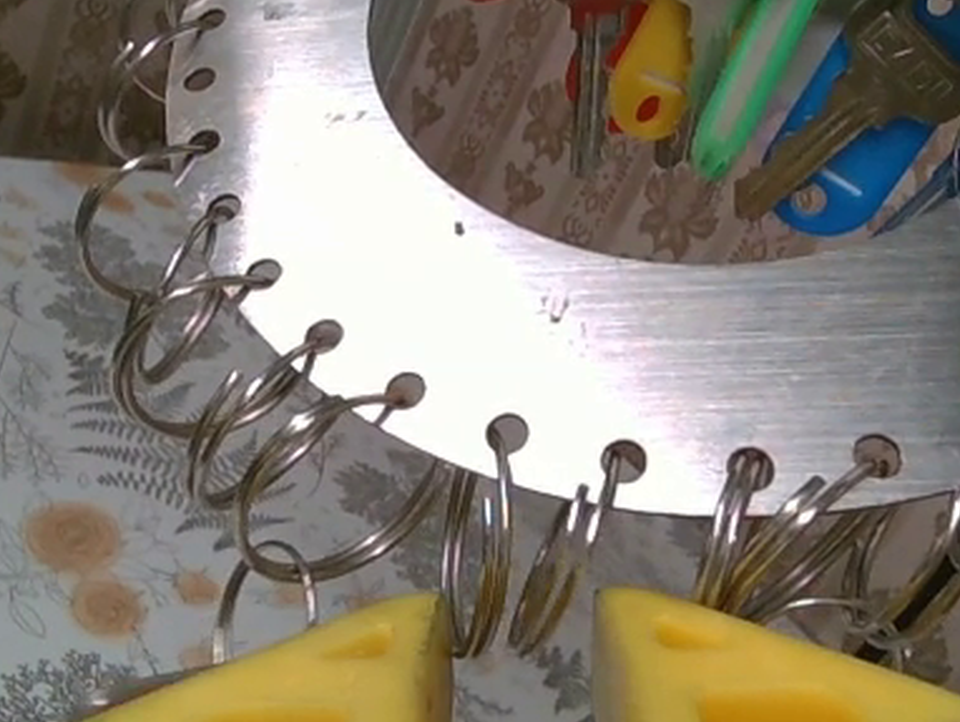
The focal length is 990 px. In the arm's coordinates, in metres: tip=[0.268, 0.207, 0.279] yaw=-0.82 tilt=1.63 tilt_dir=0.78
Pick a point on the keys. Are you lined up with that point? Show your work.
Keys: pixel (883, 111)
Going straight down, the gripper lands at: (524, 635)
Gap right in the image: about 0.040 m
Gap up in the image: about 0.081 m
Image right, in the arm's axes = (cos(yaw), sin(yaw)) = (cos(-0.82), sin(-0.82)) = (0.682, -0.731)
Image up, in the arm's axes = (-sin(yaw), cos(yaw)) = (0.731, 0.682)
Move = gap right * image right + gap up * image up = 0.040 * (0.682, -0.731) + 0.081 * (0.731, 0.682) = (0.086, 0.026) m
New position = tip + move = (0.268, 0.207) + (0.086, 0.026) = (0.354, 0.233) m
Distance to move = sqrt(0.086^2 + 0.026^2) = 0.090 m
Lined up (within 0.02 m)? 0.090 >= 0.02, so no
